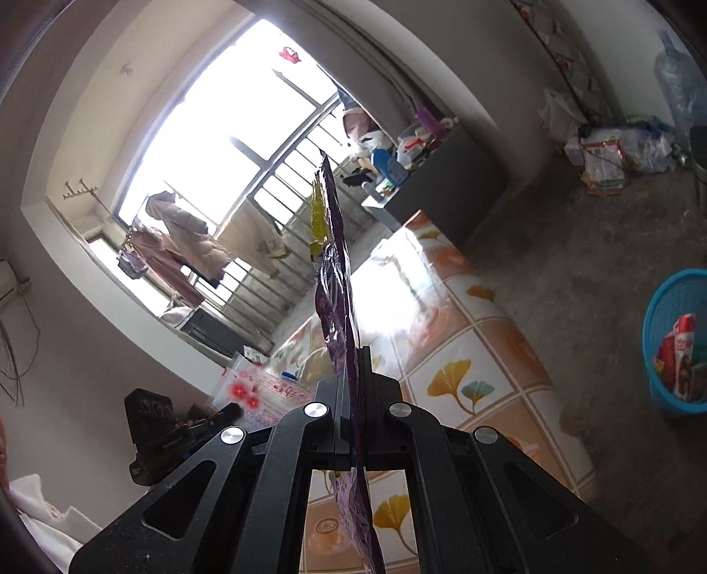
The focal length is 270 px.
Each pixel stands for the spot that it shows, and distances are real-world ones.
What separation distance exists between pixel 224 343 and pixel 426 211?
1721 millimetres

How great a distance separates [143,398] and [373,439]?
325mm

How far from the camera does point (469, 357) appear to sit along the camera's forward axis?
0.263 m

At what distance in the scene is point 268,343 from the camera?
2.511 metres

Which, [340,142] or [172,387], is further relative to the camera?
[340,142]

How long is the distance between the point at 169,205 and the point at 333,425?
2288 millimetres

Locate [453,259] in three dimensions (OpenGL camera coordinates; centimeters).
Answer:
(14.6, 5.5, -41.3)

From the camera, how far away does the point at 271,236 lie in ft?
7.810

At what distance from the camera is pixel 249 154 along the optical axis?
2168 mm

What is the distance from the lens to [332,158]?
2.222 metres

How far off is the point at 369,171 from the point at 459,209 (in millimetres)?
870

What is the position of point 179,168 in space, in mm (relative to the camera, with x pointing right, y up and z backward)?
(-1848, 1275, -2083)

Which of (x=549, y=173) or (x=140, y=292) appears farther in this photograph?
(x=140, y=292)

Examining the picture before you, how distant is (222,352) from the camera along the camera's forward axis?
180.6 cm

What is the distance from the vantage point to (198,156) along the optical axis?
2080 mm

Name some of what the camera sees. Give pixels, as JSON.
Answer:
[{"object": "blue basket", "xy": [663, 318]}]

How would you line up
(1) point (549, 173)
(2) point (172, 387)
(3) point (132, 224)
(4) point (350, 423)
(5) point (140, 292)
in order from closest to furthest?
(4) point (350, 423)
(1) point (549, 173)
(2) point (172, 387)
(3) point (132, 224)
(5) point (140, 292)

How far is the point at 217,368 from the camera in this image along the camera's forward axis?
1.591 meters
